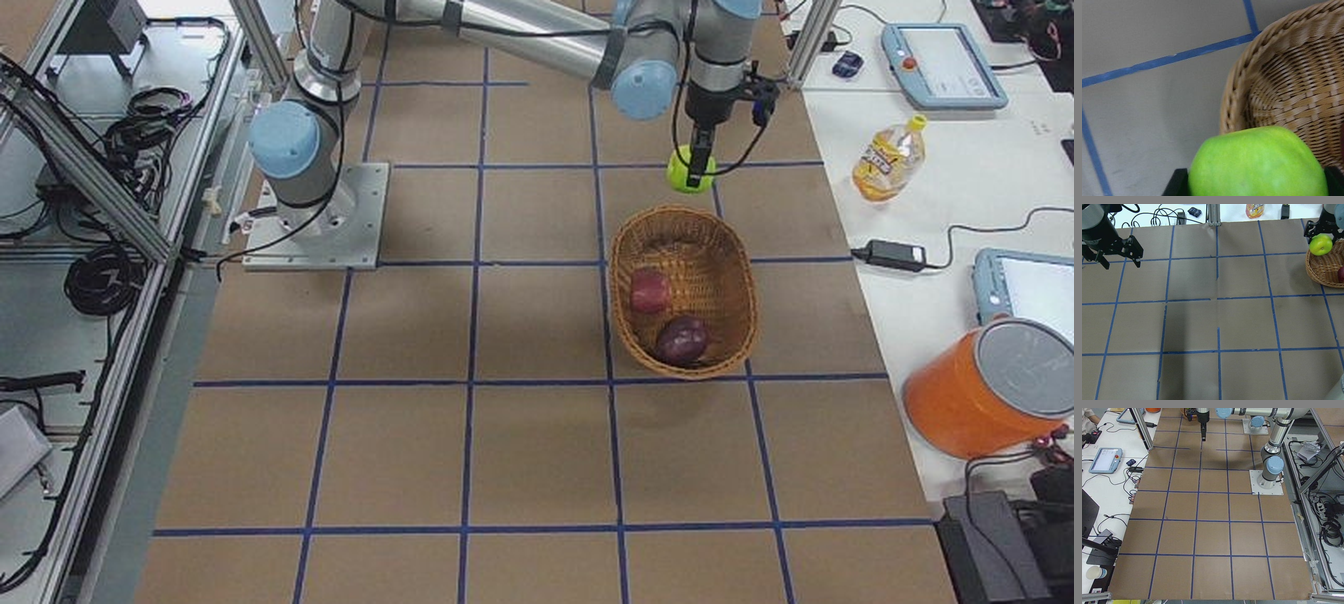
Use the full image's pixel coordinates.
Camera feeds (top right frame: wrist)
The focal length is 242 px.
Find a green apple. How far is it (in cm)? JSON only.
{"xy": [1256, 171], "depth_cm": 13.2}
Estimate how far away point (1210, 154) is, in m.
0.145
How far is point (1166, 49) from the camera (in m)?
0.303
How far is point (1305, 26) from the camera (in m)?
0.276
